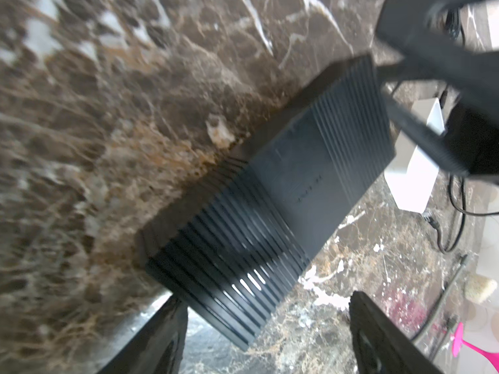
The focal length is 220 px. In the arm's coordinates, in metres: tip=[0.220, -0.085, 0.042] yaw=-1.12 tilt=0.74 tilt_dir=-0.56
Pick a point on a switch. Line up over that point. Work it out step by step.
Switch: at (296, 186)
Where the gripper would land: (252, 295)
Offset right in the image ~ 0.022 m
Offset up in the image ~ 0.046 m
Image right, in the arm's axes = (cos(yaw), sin(yaw)) = (cos(-1.12), sin(-1.12)) = (0.436, -0.900)
Image up, in the arm's axes = (-sin(yaw), cos(yaw)) = (0.900, 0.436)
Move = offset right * image right + offset up * image up = 0.022 * (0.436, -0.900) + 0.046 * (0.900, 0.436) = (0.051, 0.000) m
Target = tip + move = (0.220, -0.085) + (0.051, 0.000) = (0.271, -0.085) m
Distance to move = sqrt(0.051**2 + 0.000**2) = 0.051 m
Already lined up (within 0.02 m)? 0.051 >= 0.02, so no
